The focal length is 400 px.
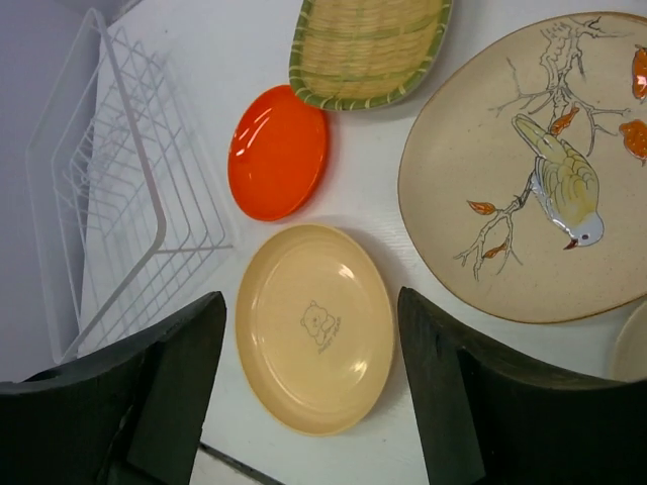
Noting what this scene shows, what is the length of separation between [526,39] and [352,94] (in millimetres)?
146

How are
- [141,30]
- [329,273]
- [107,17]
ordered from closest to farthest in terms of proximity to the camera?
[329,273] → [141,30] → [107,17]

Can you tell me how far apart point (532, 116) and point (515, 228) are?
0.266 feet

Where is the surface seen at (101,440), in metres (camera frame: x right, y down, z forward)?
(-0.037, 0.033, 0.066)

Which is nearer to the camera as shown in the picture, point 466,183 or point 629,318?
point 629,318

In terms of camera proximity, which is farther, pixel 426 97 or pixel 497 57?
pixel 426 97

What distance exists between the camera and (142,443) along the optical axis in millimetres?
80

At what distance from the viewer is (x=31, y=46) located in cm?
73.3

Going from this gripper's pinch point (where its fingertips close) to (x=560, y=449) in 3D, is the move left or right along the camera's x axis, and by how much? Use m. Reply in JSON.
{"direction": "right", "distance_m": 0.037}

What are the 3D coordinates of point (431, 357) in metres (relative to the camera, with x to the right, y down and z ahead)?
(0.027, 0.029, 0.103)

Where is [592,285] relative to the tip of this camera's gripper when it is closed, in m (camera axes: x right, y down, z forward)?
(0.175, 0.006, 0.102)

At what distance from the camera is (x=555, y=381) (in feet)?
0.211

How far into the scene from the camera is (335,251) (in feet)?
1.272

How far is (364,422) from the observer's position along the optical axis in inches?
14.18

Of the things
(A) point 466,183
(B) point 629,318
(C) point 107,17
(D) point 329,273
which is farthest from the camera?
(C) point 107,17

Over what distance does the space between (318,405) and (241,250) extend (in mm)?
203

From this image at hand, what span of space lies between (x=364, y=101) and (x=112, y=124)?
607mm

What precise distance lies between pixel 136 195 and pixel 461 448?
688mm

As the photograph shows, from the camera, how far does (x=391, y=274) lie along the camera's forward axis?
352 mm

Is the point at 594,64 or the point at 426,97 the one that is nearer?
the point at 594,64

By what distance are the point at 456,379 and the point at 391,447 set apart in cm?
29.8

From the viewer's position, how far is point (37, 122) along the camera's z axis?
74.1 cm

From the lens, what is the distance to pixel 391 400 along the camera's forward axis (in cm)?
34.4

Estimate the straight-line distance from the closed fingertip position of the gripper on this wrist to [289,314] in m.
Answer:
0.283

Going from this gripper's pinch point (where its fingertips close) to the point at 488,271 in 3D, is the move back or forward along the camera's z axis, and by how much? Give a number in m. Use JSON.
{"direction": "forward", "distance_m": 0.145}

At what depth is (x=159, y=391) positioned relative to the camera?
88 millimetres

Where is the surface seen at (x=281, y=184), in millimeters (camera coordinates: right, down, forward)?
(-49, -68, 443)
